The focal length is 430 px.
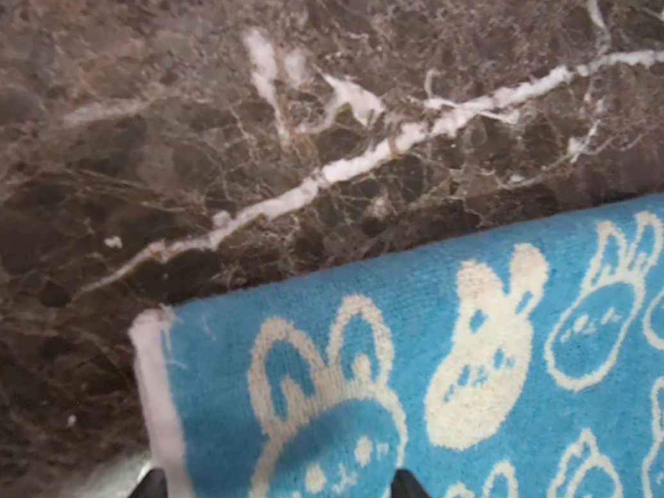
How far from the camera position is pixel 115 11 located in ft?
0.295

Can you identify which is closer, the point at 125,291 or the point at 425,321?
the point at 125,291

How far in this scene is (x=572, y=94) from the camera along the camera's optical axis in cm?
17.0

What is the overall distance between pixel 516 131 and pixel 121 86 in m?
0.128

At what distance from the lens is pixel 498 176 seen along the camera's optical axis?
0.156 meters

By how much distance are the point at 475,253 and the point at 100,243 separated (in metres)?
0.102

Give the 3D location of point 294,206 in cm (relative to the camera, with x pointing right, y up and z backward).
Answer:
(-1.1, 1.1, -11.8)

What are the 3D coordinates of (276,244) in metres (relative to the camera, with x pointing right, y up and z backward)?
(-0.016, 0.001, -0.116)

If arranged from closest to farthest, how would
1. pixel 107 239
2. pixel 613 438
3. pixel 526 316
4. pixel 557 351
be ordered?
1. pixel 107 239
2. pixel 526 316
3. pixel 557 351
4. pixel 613 438

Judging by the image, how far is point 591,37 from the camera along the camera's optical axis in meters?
0.172

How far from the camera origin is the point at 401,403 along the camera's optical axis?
0.408 feet

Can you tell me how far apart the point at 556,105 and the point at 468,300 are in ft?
0.275

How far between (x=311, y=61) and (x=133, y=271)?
0.069 meters

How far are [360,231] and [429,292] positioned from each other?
0.084 ft

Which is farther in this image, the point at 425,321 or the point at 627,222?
the point at 627,222

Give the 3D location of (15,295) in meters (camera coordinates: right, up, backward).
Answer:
(-0.069, -0.010, -0.085)

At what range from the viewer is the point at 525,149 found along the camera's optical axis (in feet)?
0.528

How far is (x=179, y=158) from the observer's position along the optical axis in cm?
10.0

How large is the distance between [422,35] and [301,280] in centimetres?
7.9

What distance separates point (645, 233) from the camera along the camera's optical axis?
6.59 inches

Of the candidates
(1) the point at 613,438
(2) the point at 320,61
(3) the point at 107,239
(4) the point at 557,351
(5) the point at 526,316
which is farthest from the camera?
(1) the point at 613,438

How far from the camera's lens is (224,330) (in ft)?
0.315

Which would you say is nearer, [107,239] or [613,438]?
[107,239]
